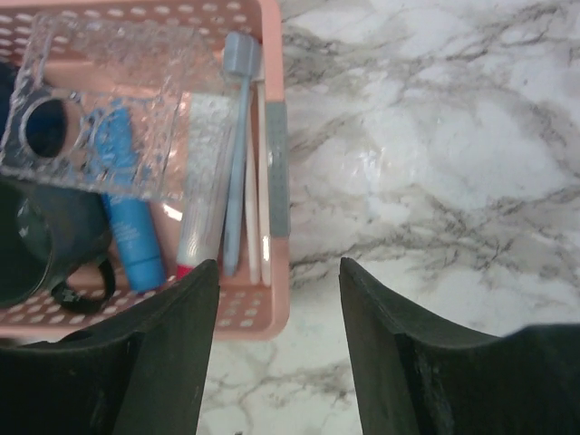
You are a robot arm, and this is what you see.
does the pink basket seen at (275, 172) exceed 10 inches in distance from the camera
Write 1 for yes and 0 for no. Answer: 0
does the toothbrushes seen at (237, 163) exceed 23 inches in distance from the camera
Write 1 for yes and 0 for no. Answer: 0
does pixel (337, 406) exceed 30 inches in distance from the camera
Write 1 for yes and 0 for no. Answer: 0
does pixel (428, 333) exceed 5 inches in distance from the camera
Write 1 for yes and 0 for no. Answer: 0
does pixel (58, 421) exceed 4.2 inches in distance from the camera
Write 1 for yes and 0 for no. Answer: 0
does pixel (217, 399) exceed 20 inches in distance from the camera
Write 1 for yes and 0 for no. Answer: 0
